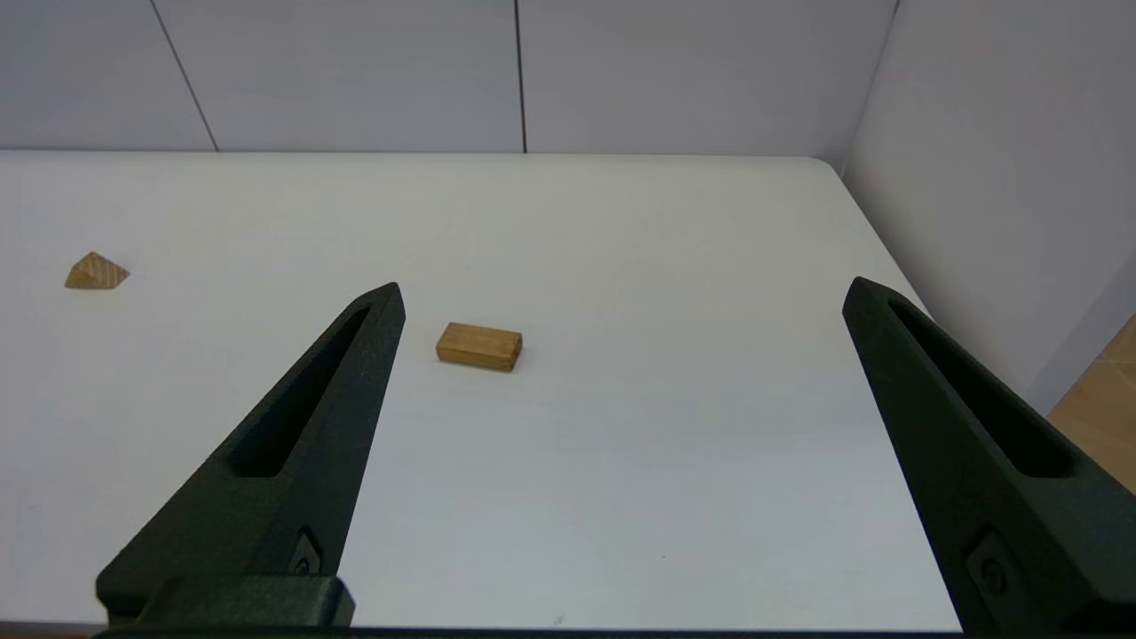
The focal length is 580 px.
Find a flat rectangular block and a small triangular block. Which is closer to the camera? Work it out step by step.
Flat rectangular block: pixel (478, 345), depth ≈ 41.1 cm
Small triangular block: pixel (97, 272), depth ≈ 49.7 cm
Compare the depths: 41.1 < 49.7
Answer: flat rectangular block
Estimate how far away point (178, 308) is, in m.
0.476
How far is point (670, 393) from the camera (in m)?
0.390
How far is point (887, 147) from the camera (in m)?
0.586
